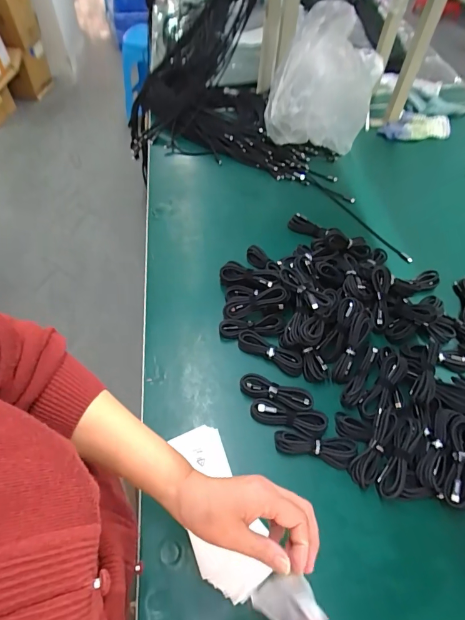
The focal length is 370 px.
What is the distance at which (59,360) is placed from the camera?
344mm

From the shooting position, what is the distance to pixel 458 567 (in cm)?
46.0

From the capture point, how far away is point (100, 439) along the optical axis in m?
0.33

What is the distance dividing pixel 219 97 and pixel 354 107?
14.96 inches

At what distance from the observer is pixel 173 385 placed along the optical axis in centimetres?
57.9

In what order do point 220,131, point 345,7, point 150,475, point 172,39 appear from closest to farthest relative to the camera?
point 150,475 → point 220,131 → point 345,7 → point 172,39

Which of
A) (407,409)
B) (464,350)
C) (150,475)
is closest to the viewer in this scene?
(150,475)

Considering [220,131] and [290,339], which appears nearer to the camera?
[290,339]

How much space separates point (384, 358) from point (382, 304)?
10.1 centimetres

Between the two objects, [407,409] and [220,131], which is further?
[220,131]

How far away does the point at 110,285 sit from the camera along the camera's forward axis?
79.70 inches

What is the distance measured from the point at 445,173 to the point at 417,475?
0.77 metres

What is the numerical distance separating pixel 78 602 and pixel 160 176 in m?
0.85

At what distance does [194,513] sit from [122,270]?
1784mm

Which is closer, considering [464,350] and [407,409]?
[407,409]

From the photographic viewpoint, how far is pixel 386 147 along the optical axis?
988mm

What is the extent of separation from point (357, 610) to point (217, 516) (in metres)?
0.28

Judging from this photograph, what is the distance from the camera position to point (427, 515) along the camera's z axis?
0.49 meters

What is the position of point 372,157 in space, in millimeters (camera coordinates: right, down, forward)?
(353, -383, 935)

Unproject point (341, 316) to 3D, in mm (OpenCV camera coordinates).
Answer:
(179, 11, 610)

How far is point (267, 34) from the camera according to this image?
1.07 metres

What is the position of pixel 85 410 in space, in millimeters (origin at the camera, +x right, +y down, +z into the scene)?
(-134, 92, 338)

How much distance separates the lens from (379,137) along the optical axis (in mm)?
1007
